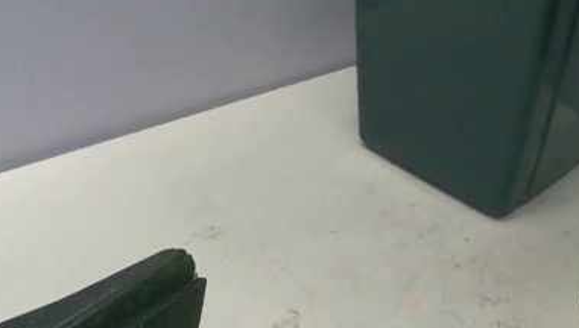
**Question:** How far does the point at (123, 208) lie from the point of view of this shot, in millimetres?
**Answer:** about 683 millimetres

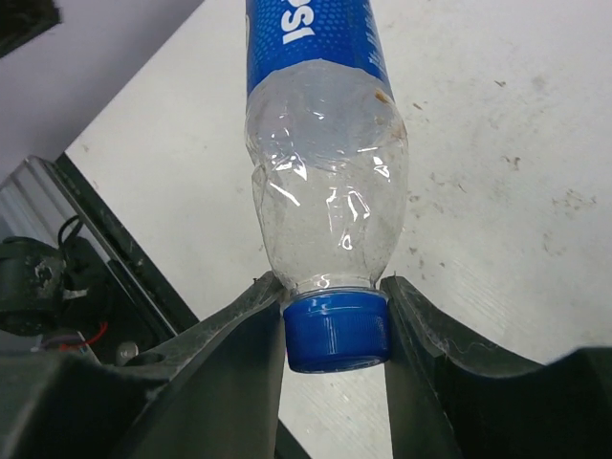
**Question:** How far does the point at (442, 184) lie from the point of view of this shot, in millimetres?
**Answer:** about 425 millimetres

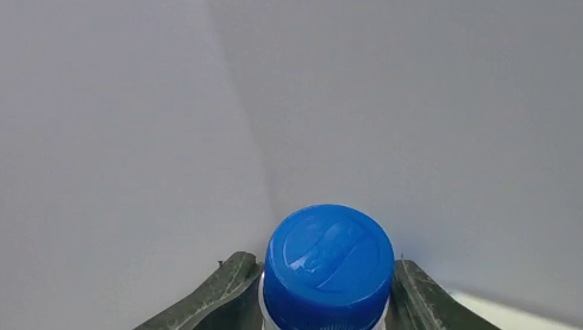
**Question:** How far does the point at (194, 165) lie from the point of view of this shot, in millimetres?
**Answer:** about 926 millimetres

